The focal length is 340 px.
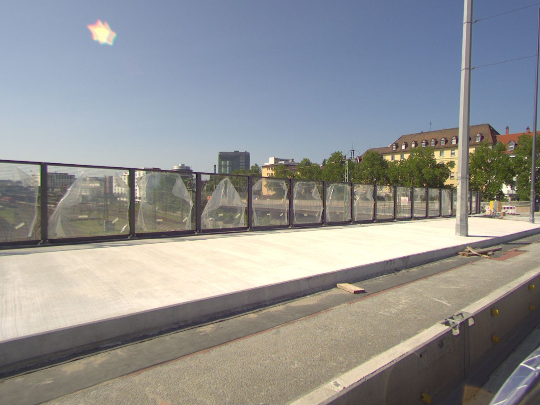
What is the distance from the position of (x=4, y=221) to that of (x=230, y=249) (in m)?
4.90

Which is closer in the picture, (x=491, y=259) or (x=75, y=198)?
(x=75, y=198)

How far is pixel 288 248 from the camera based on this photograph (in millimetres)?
8176

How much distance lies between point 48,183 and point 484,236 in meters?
13.5

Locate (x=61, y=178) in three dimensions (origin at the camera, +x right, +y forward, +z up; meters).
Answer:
(-4.92, 7.79, 0.54)

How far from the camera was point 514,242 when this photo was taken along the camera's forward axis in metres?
12.5

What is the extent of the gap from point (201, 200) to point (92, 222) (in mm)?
3113

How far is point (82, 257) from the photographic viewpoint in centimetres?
634

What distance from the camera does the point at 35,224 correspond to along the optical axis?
24.4ft

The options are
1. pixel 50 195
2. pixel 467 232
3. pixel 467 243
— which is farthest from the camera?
pixel 467 232

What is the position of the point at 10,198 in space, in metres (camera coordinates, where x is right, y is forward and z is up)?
(-5.67, 7.18, 0.09)

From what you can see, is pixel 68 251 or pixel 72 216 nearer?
pixel 68 251

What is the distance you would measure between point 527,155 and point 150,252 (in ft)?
281

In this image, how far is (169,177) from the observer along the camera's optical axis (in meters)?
9.77

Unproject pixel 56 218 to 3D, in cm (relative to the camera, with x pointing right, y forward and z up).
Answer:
(-500, 771, -36)

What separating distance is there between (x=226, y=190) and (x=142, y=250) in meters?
4.14

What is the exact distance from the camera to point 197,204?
10202 mm

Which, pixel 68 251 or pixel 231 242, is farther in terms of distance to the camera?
pixel 231 242

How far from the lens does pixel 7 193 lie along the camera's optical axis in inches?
281

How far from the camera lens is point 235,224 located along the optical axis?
11203 mm

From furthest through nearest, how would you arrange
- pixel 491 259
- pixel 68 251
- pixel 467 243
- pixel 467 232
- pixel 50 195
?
pixel 467 232
pixel 467 243
pixel 491 259
pixel 50 195
pixel 68 251

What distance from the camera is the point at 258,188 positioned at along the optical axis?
11708 millimetres

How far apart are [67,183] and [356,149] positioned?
2983 centimetres
